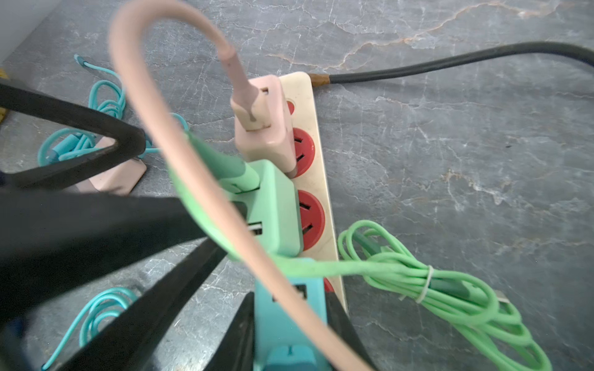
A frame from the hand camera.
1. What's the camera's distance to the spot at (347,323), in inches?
~2.9 in
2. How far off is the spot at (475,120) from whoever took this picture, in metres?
~0.162 m
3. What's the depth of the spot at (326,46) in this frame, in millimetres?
~211 mm
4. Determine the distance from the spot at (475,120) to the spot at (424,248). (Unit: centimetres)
~10.4 cm
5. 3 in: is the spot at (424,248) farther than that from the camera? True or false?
true
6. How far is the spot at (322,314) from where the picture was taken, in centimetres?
~7.2 cm
